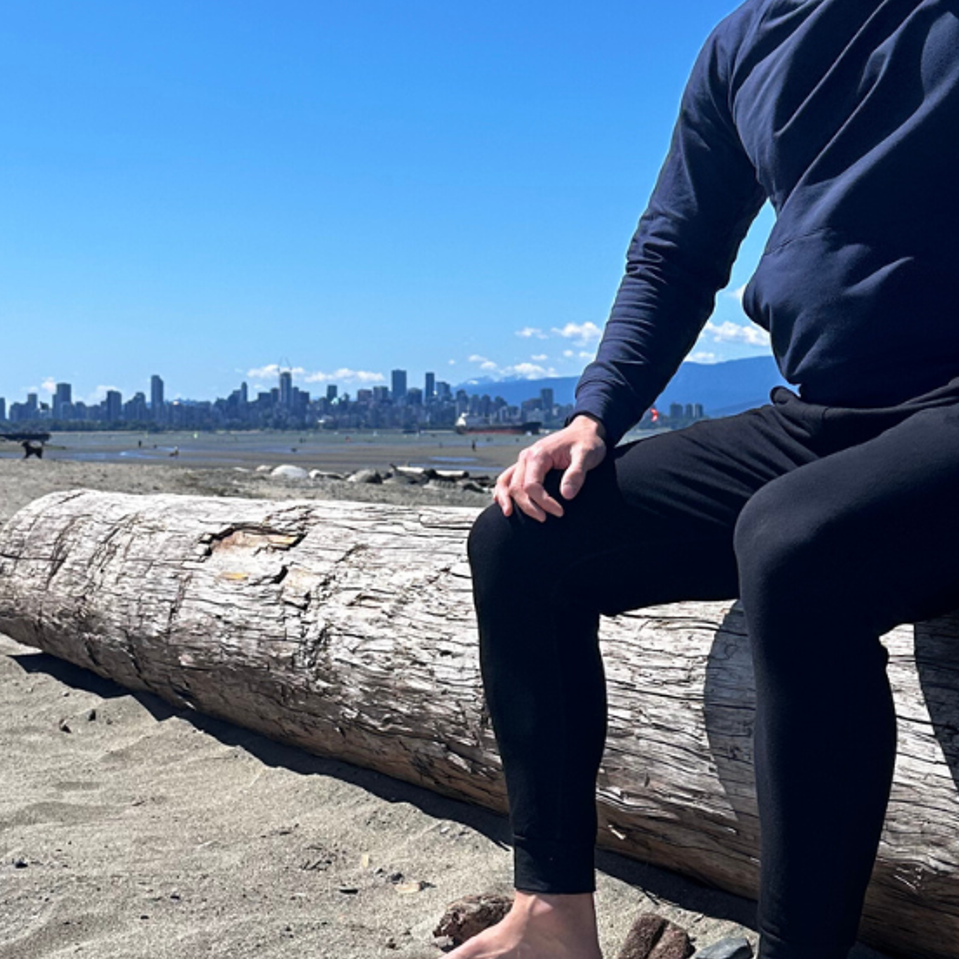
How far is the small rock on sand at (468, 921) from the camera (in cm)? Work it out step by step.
Edge pixels: (433, 937), (507, 895)
Actual size ≈ 19.0 cm
Size in pixels = √((507 − 433)² + (937 − 895)²) = 85 px
Focal length ≈ 1340 px
Distance from the camera = focal length × actual size / size in pixels = 1340 × 19.0 / 85 = 299.5 cm
